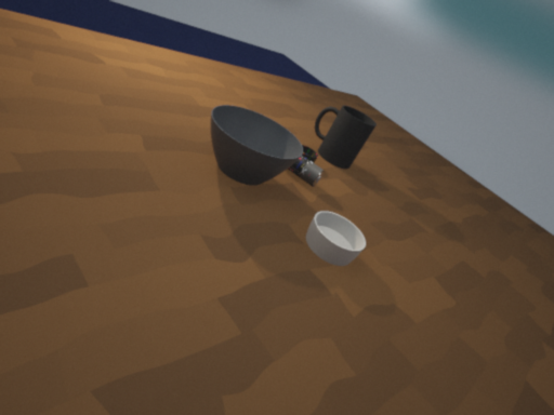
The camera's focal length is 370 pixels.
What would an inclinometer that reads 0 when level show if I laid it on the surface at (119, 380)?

~0°

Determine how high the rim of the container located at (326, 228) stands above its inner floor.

~2.3 cm

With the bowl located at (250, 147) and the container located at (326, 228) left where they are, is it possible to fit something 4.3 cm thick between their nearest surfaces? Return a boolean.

True

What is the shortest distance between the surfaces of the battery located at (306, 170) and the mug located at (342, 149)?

~11.6 cm

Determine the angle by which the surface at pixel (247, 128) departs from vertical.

~23°

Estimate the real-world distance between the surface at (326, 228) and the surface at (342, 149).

~25.7 cm

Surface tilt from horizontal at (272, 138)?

~68°

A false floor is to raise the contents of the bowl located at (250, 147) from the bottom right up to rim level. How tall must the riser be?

~6.2 cm

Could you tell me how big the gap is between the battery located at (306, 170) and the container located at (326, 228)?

~10.4 cm

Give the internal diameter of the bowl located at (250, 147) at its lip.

~13.6 cm

